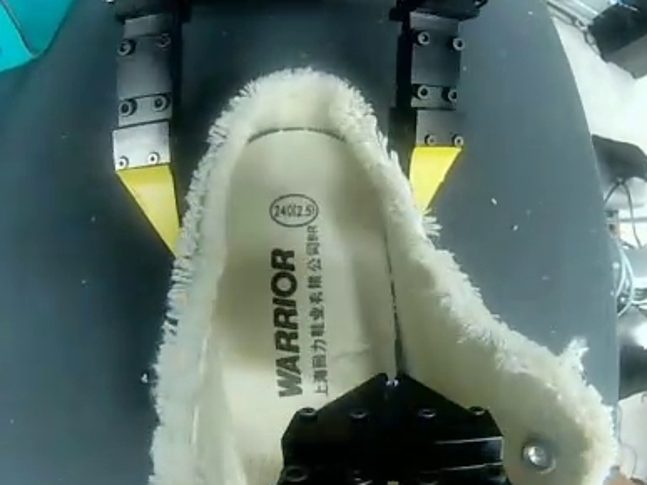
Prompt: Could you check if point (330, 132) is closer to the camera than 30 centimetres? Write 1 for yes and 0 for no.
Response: 1

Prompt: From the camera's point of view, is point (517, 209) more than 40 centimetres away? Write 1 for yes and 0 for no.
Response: 0

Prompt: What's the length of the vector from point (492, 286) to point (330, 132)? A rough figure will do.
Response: 11 centimetres.

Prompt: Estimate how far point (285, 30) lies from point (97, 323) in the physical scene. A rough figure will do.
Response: 16 centimetres.

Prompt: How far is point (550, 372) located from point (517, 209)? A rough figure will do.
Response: 13 centimetres.

